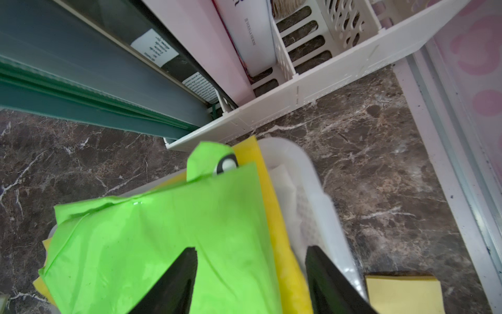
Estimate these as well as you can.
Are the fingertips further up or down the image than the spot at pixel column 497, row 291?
up
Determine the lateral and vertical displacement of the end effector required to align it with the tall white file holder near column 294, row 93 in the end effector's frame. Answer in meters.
0.050 m right; 0.059 m up
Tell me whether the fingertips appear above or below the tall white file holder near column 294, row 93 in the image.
below
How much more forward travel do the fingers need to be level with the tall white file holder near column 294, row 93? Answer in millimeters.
about 148 mm
